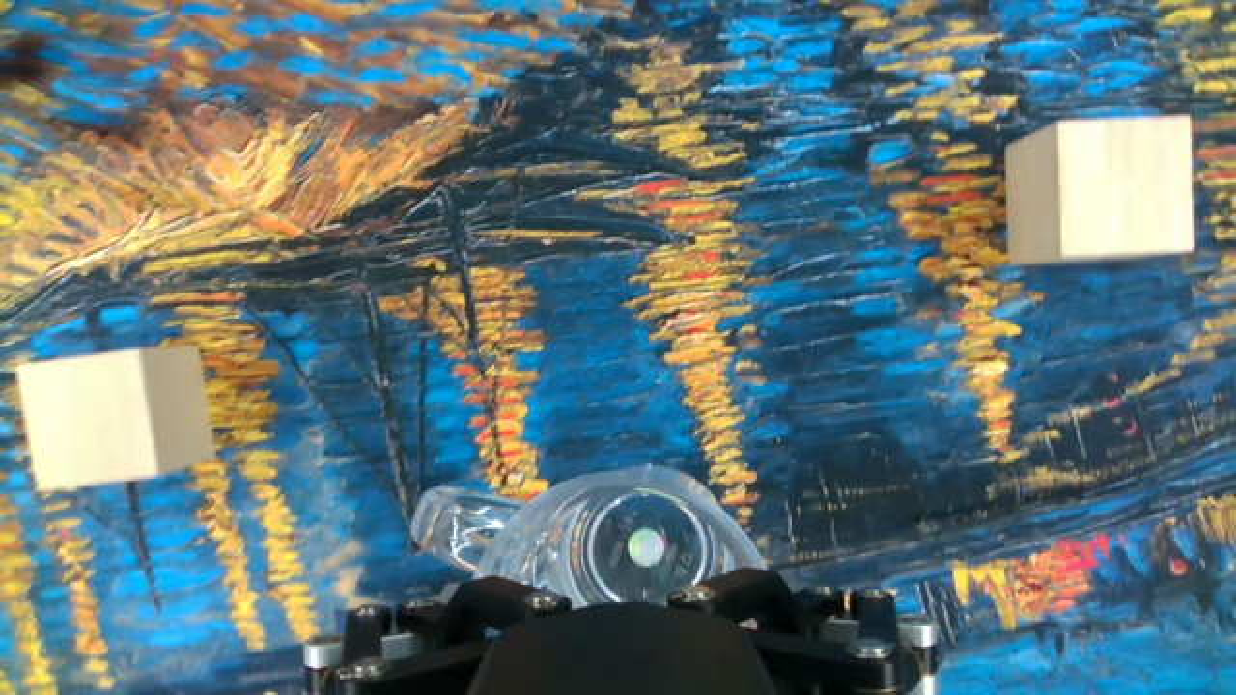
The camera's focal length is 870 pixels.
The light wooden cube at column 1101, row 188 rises 2 in from the table.
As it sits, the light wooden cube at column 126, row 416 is 2 in tall.
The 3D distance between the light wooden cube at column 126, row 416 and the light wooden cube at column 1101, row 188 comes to 18 in.
